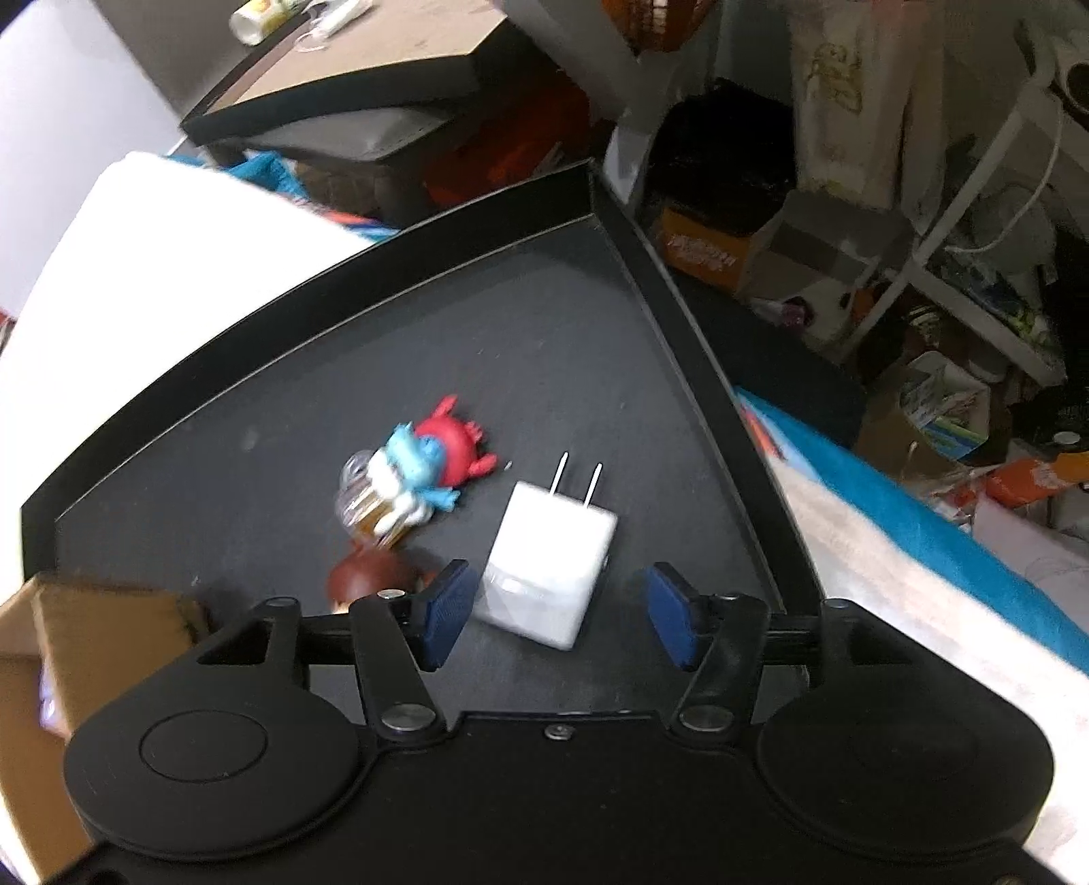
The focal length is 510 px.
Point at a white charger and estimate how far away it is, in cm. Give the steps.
Location: (552, 569)
Opposite edges: (499, 528), (604, 565)
Apparent size = sqrt((604 - 499)^2 + (565 - 528)^2) = 111 px
Real size ≈ 3.6 cm
Distance = focal length * real size / apparent size = 510 * 3.6 / 111 = 16.5 cm
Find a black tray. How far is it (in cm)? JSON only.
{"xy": [545, 327], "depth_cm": 19.5}
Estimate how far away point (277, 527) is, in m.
0.189
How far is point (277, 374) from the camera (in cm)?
20.4
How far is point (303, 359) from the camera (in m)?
0.204
